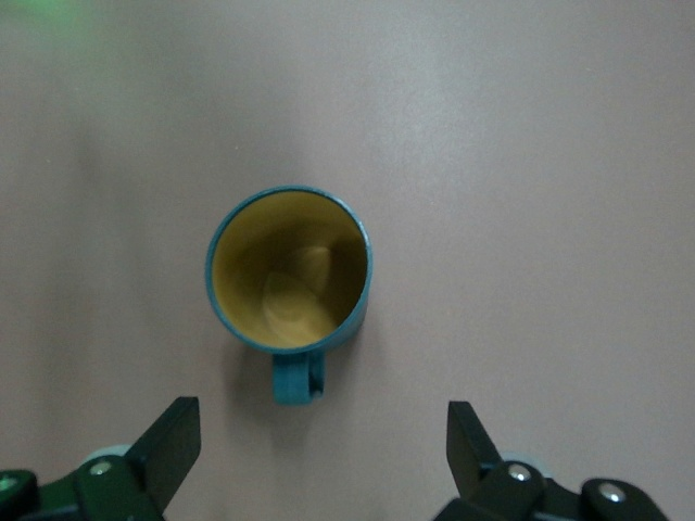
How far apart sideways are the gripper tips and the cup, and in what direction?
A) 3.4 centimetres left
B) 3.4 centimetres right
A
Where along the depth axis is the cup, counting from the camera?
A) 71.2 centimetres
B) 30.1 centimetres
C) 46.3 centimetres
B
